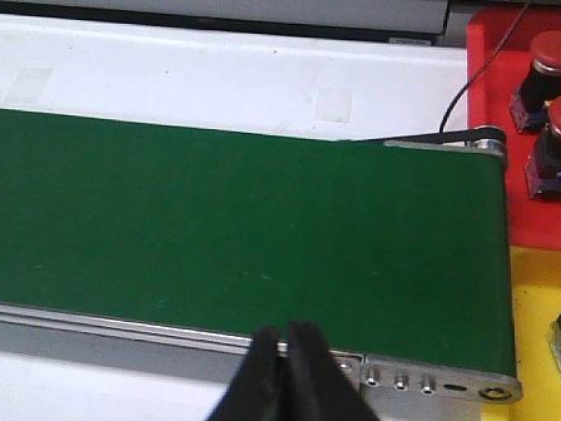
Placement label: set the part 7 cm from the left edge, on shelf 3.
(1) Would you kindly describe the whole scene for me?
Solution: A large dark green panel with a silver metal edge lies on a white surface. To its right are a red area holding some dark red and black objects and a yellow area below it. A blurry dark shape, probably part of the gripper, pokes in at the bottom.
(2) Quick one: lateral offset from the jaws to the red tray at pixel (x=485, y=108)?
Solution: 15.2 cm to the right
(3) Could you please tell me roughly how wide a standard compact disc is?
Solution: About 12 cm
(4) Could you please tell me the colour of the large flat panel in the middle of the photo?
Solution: Dark green
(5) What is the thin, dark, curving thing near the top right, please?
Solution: It looks like a cable
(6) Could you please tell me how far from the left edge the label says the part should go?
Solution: 7 cm
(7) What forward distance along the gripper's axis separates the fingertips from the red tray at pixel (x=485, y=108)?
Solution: Approximately 37.6 cm
